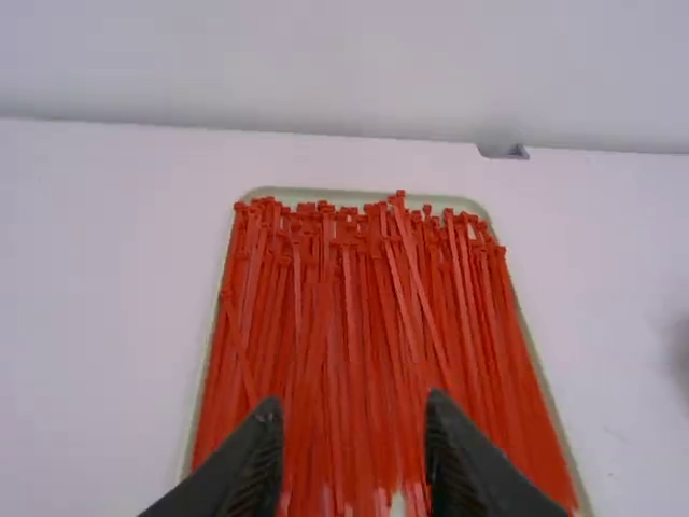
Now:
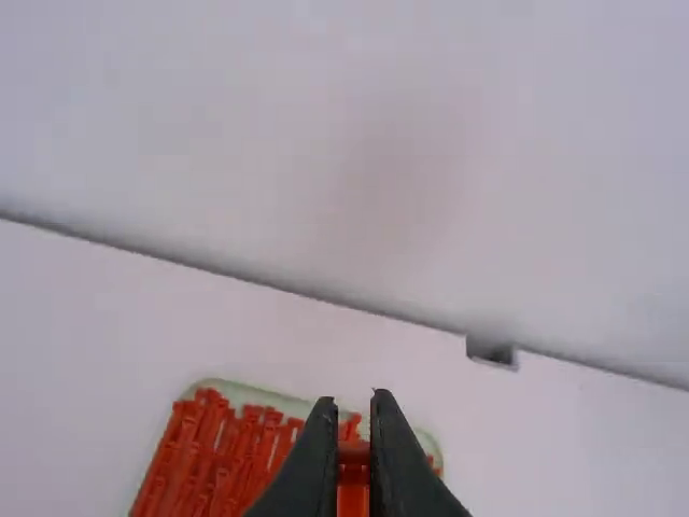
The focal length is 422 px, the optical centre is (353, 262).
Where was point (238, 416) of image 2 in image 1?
[294, 210]
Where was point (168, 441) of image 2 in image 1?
[239, 230]
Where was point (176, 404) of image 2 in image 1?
[236, 206]
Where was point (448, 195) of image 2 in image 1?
out of view
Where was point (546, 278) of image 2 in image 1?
[535, 55]
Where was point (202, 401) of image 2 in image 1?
[259, 204]
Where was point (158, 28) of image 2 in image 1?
out of view
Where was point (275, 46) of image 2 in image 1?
out of view
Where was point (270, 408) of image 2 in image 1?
[322, 202]
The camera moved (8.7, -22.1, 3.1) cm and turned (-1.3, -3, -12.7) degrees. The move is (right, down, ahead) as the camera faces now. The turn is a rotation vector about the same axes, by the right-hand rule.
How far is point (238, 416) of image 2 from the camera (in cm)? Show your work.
In image 1: (294, 210)
Lens distortion: small
Without the rotation = (294, 210) rotated by (1.3, 3, 12.7) degrees = (330, 191)
Parallax in y = 191 − 416 = -225 px
Pixels from centre = 191 − 262 = -71 px
Depth = (focal length × move down − pixels from centre × move ahead) / parallax = (422 × (-22.1) − (-71) × 3.1) / (-225) = (-9326.2 − (-220.1)) / (-225) = -9106.1 / (-225) = 40.5 cm
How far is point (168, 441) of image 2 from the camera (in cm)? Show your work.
In image 1: (239, 230)
Lens distortion: small
Without the rotation = (239, 230) rotated by (1.3, 3, 12.7) degrees = (273, 199)
Parallax in y = 199 − 441 = -242 px
Pixels from centre = 199 − 262 = -63 px
Depth = (focal length × move down − pixels from centre × move ahead) / parallax = (422 × (-22.1) − (-63) × 3.1) / (-242) = (-9326.2 − (-195.3)) / (-242) = -9130.9 / (-242) = 37.7 cm
